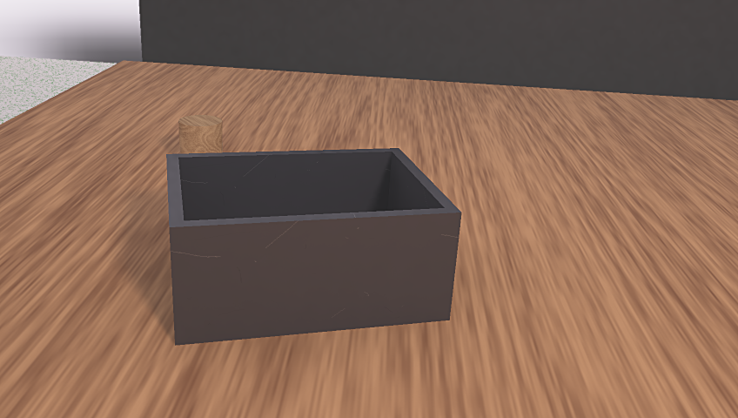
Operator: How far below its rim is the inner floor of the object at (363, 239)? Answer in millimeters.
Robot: 48
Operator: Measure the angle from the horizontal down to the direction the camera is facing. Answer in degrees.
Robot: 22
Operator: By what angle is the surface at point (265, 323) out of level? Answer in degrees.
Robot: 90
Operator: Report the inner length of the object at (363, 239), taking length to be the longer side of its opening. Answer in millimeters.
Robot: 111
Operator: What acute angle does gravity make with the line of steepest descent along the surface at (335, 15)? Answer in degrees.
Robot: 0
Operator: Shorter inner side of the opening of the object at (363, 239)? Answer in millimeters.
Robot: 81
